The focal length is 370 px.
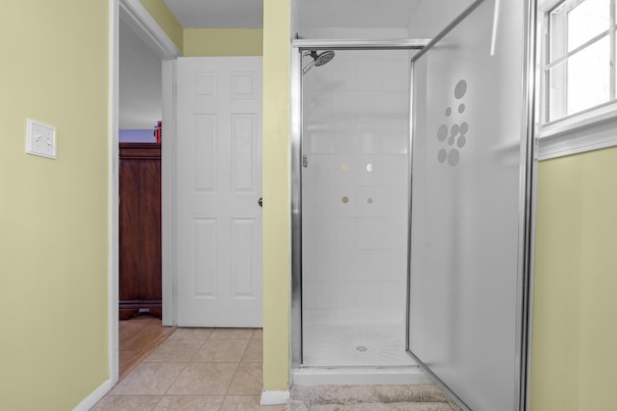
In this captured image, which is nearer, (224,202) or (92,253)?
(92,253)

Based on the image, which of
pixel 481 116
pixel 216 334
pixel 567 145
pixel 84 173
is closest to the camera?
pixel 567 145

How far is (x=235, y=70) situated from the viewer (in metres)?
2.73

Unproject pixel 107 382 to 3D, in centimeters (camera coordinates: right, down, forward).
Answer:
(-99, 87, 182)

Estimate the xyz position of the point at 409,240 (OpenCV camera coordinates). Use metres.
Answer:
(0.53, 0.18, 1.95)

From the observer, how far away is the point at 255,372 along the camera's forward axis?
2.03 metres

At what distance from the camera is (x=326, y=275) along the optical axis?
2959mm

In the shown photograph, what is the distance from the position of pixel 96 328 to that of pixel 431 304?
1576 mm

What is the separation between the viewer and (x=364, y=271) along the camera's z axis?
9.71 ft

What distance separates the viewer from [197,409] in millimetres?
1667

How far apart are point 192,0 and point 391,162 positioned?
189cm

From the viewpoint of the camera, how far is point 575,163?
1.06 metres

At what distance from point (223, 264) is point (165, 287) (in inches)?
18.6

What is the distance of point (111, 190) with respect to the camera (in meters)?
1.85

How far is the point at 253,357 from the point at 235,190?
3.86ft

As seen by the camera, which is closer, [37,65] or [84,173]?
[37,65]

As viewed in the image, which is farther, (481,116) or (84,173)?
(84,173)

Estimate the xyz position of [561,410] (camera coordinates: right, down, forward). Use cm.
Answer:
(76, 62, 112)

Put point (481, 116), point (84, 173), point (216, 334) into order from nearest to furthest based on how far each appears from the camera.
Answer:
point (481, 116), point (84, 173), point (216, 334)

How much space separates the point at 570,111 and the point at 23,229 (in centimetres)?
191

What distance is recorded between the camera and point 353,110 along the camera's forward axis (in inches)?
116

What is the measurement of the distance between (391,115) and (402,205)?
73 centimetres

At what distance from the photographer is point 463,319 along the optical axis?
1465 mm
